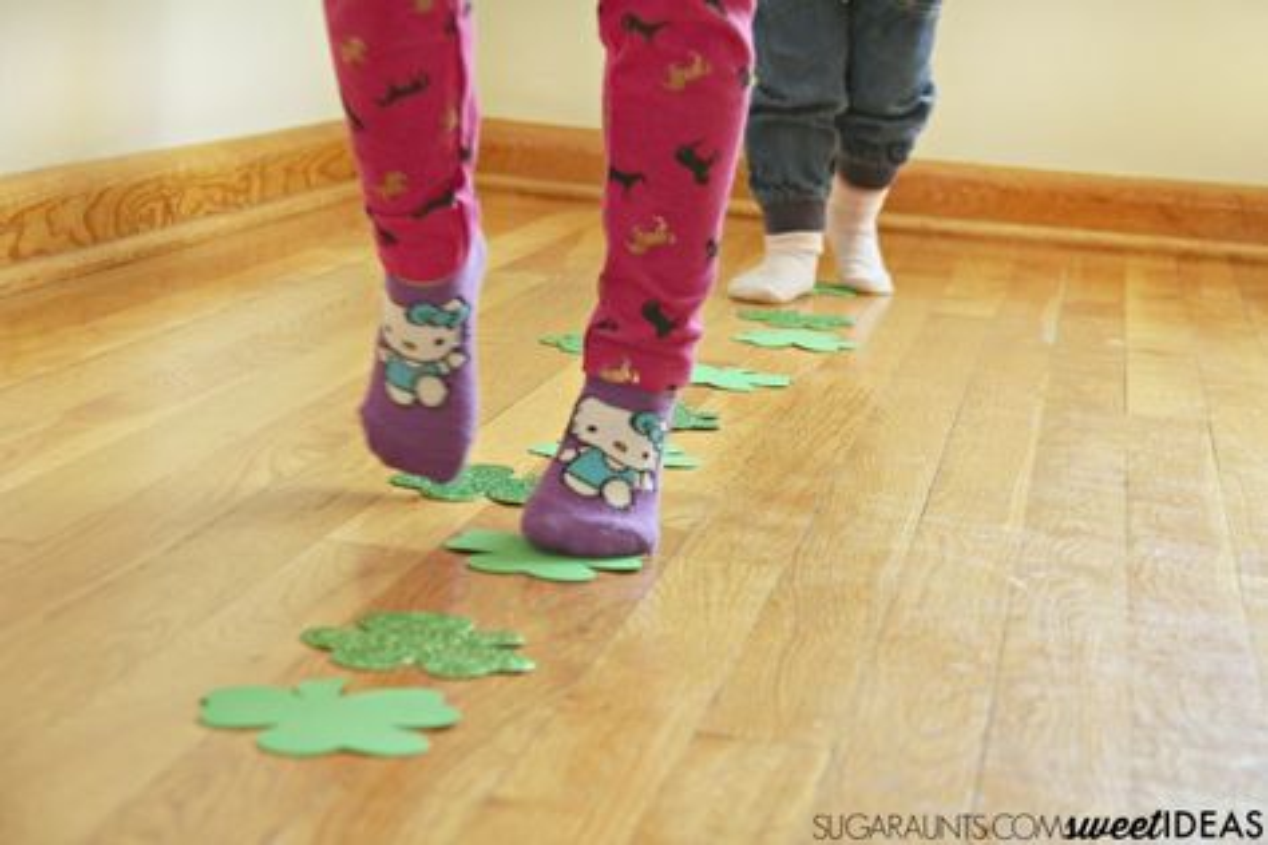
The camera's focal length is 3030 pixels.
> Which of the green paper shamrock at pixel (330, 717) and the white ankle sock at pixel (857, 239) is at the greater distance from the camera?
The white ankle sock
> Which of the spot at (745, 669) and the spot at (250, 407) is at the greater distance from the camera?
The spot at (250, 407)
> Is the purple sock at pixel (426, 373) more distant from the camera than 3 feet?
Yes
